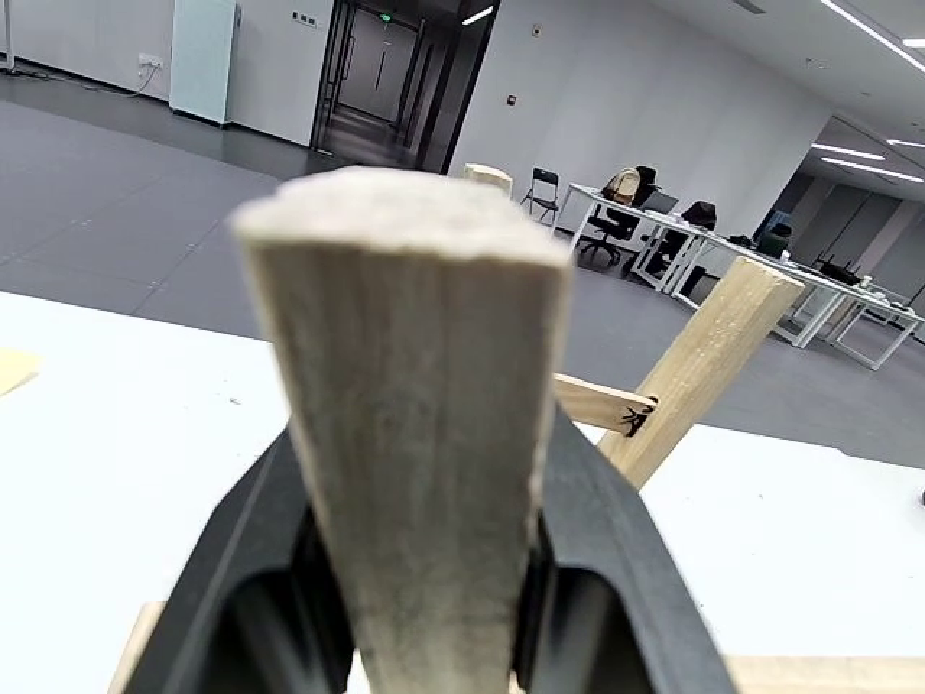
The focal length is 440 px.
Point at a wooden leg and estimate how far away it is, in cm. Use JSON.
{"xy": [412, 292], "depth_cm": 4.2}
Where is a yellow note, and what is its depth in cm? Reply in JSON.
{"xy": [23, 367], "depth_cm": 30.3}
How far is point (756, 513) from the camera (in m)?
0.469
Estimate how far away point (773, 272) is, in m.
0.220
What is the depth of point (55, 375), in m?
0.314
